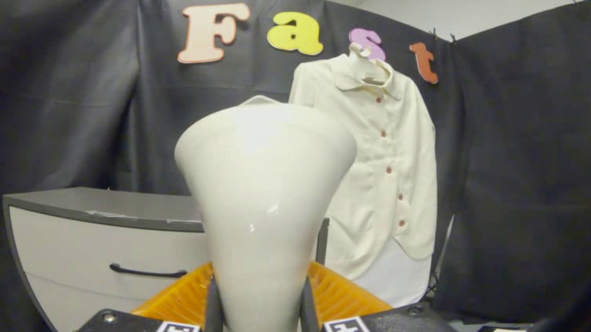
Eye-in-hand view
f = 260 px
Compared to the white garment steamer at (263, 188), how much farther from the lens is the point at (150, 146)? Answer in mm. No need to be exact. Answer: 615 mm.
Can you estimate how far the white cabinet at (100, 250) is from the white garment steamer at (263, 188)? Answer in mm. No need to be exact. Answer: 304 mm.
How much deeper does the cream button-up shirt at (382, 164) sit in the image than the white cabinet at (100, 250)? Answer in mm. No need to be exact. Answer: 331 mm.
Which is the closer of the two, the point at (70, 44) or the point at (284, 197)? Answer: The point at (284, 197).
Depth estimate for the point at (444, 54), please. Answer in mm. No need to be exact. Answer: 1246 mm.
How far apart, point to point, are the cream button-up shirt at (382, 164) and the point at (70, 44)? Answer in mm. No need to be exact. Answer: 915 mm.
